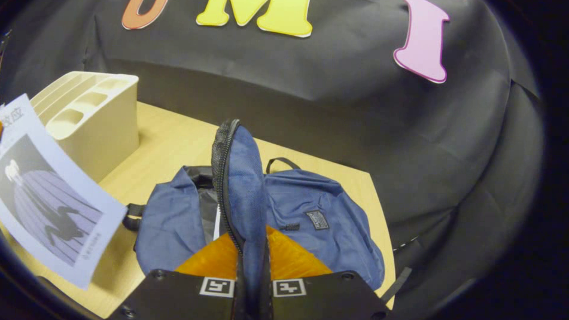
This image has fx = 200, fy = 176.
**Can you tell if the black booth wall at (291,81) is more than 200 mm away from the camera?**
Yep.

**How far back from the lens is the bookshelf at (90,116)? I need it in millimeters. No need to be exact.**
190 mm.

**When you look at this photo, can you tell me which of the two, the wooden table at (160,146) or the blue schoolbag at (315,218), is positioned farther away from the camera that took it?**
The wooden table.

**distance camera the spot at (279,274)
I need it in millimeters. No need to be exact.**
84 mm.

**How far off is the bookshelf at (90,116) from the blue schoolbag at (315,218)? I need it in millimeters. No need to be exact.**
435 mm.

